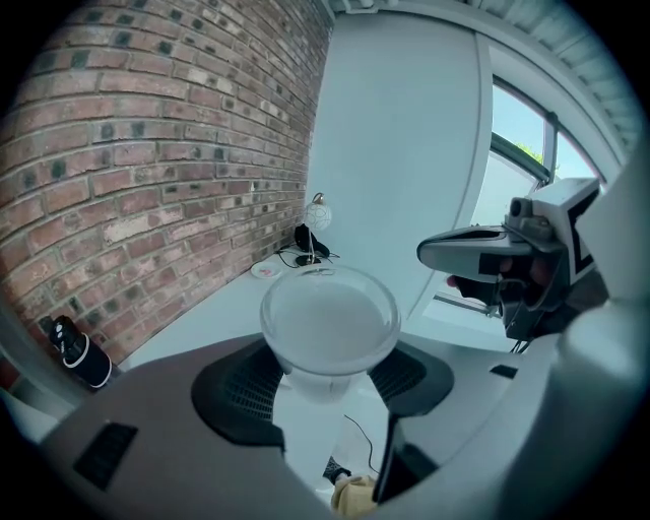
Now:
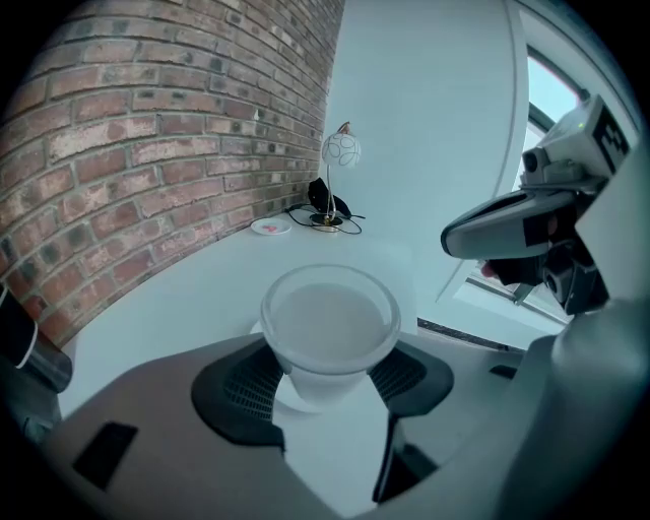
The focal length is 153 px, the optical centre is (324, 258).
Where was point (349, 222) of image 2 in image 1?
[327, 261]
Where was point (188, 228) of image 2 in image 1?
[208, 278]
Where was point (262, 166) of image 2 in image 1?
[258, 224]
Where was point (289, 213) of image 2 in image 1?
[280, 255]
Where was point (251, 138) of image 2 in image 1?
[249, 206]
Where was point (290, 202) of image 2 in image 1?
[280, 244]
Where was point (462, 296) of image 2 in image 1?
[430, 313]
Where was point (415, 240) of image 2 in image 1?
[384, 270]
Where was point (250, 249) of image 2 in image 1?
[253, 291]
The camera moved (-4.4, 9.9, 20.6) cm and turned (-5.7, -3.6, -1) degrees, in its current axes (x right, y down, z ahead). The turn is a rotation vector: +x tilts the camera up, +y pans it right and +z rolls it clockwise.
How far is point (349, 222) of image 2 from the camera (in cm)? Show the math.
Match in image 1: (327, 261)
Lens distortion: small
Corrected for the turn = (327, 261) rotated by (5.7, 3.6, 1) degrees = (337, 246)
Shift in y = 246 - 222 = 24 px
Pixels from centre = 246 - 258 = -12 px
Depth = (focal length * move down - pixels from centre * move ahead) / shift = (153 * 9.9 - (-12) * 20.6) / 24 = (1514.7 - (-247.2)) / 24 = 1761.9 / 24 = 73.4 cm
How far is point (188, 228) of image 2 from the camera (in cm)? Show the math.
Match in image 1: (208, 278)
Lens distortion: too large to triangulate
Depth by eye: about 32.9 cm
